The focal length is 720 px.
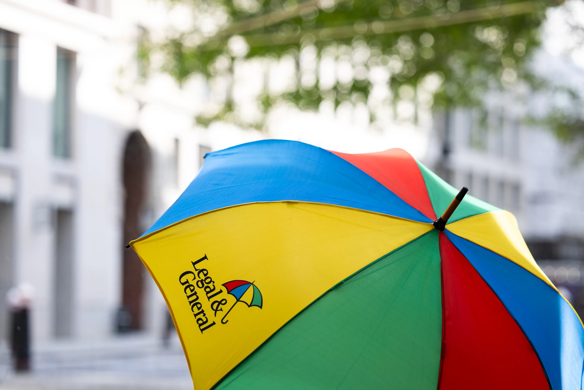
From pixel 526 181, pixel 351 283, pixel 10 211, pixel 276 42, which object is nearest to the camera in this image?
pixel 351 283

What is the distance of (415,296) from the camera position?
9.47 feet

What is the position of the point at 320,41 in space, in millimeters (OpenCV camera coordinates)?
(465, -2531, 11898)

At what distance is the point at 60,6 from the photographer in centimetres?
1630

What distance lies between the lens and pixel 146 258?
10.1 feet

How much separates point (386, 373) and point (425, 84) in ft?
37.7

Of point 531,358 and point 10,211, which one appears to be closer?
point 531,358

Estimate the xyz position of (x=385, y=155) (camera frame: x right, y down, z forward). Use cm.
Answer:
(46, -20, 355)

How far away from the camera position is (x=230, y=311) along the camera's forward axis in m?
2.84

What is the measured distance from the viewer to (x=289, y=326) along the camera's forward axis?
2.80m

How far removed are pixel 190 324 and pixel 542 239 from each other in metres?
48.1

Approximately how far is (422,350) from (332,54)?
9.95 m

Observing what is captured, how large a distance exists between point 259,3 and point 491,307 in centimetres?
923

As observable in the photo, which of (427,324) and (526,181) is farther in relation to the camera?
(526,181)

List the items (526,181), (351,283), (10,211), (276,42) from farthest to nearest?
(526,181), (10,211), (276,42), (351,283)

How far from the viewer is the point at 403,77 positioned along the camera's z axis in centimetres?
1243

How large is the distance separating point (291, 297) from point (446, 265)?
2.15ft

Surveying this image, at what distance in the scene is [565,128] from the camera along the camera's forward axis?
17609mm

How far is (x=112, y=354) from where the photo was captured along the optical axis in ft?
54.1

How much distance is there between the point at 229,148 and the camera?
362 cm

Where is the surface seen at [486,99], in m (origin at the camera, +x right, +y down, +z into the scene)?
(4.88, -2.40, 18.03)

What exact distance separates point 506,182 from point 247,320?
4646 cm

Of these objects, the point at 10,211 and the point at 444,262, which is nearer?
the point at 444,262
